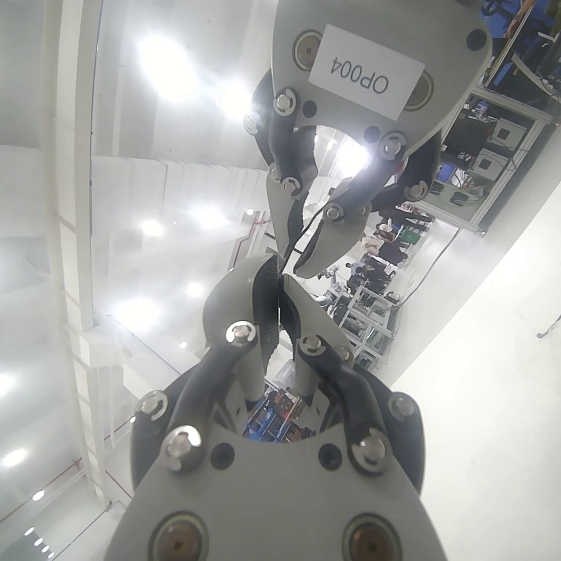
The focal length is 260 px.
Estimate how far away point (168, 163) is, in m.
3.50
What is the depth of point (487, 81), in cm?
225.6
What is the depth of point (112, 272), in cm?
371.1
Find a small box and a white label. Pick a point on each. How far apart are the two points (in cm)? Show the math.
Small box: at (489, 164), depth ≈ 240.8 cm
White label: at (351, 67), depth ≈ 8.5 cm
Offset in the image plane ≈ 231.8 cm
Depth offset = 240.8 - 8.5 = 232.3 cm
Total distance = √(offset in the image plane² + depth offset²) = √(231.8² + 232.3²) = 328.2 cm
